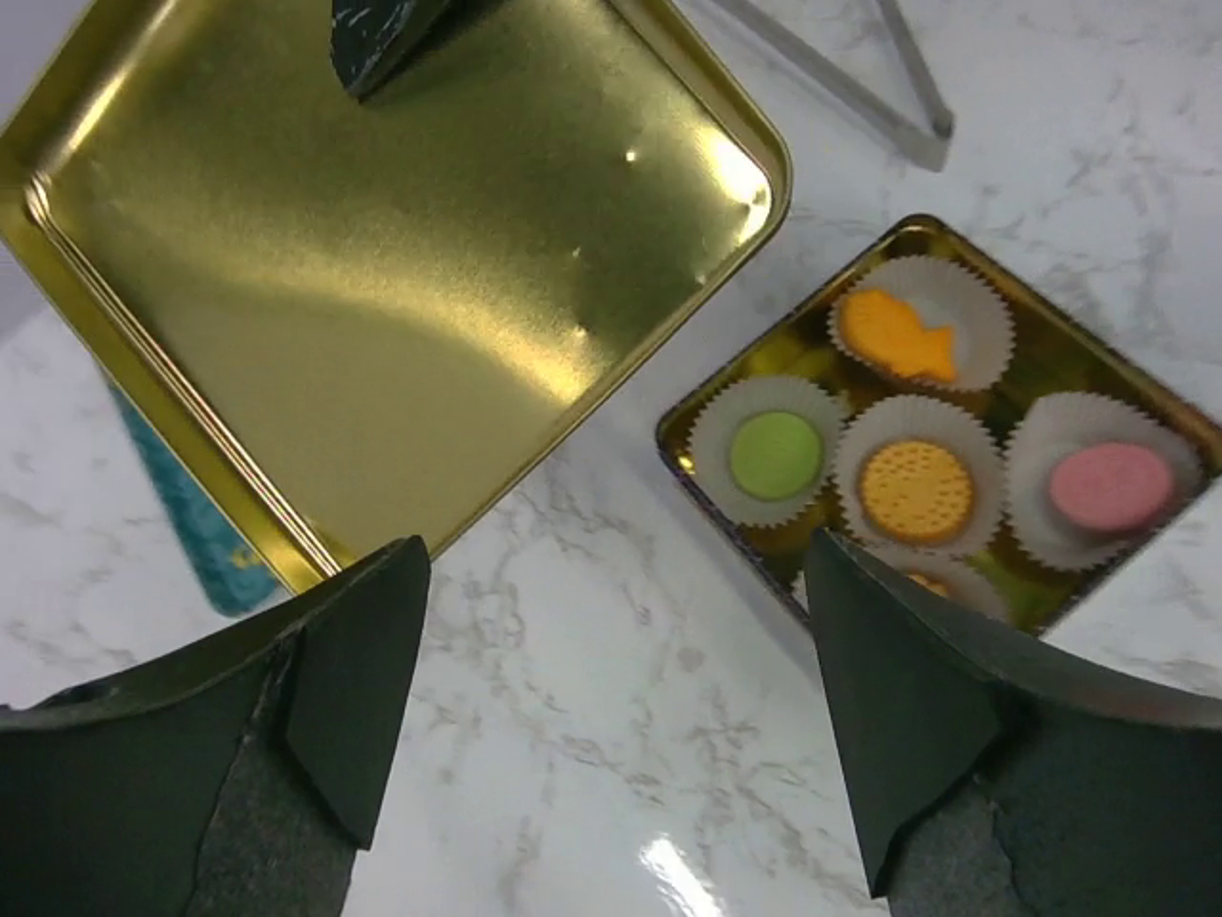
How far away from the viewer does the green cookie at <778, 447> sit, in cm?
36.5 cm
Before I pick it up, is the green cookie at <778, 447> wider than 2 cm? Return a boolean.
true
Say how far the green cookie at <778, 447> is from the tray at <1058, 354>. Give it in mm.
129 mm
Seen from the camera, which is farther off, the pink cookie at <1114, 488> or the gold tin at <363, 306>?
the pink cookie
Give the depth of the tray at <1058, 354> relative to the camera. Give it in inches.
12.9 in
